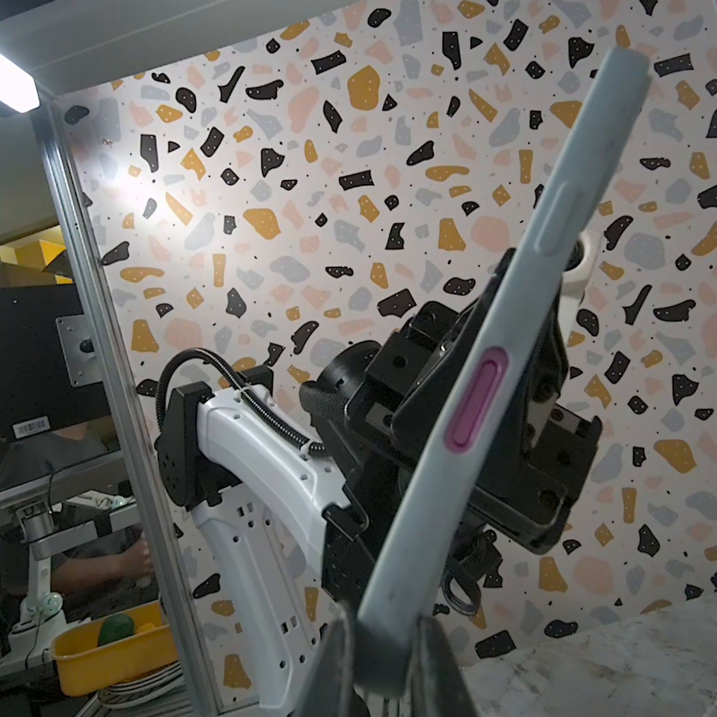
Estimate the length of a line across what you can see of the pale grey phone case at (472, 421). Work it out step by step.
Actual size ≈ 14.2 cm
Endpoints: (365, 685), (625, 49)
Size in pixels = sqrt((625 - 365)^2 + (685 - 49)^2) = 687 px
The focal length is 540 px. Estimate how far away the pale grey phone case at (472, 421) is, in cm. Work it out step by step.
Distance from the camera = focal length * actual size / size in pixels = 540 * 14.2 / 687 = 11.2 cm
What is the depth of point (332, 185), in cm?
84.3
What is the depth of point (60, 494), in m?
0.855
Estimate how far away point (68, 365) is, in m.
0.904
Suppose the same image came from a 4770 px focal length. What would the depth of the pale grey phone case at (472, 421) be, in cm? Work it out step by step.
Distance from the camera = focal length * actual size / size in pixels = 4770 * 14.2 / 687 = 98.6 cm
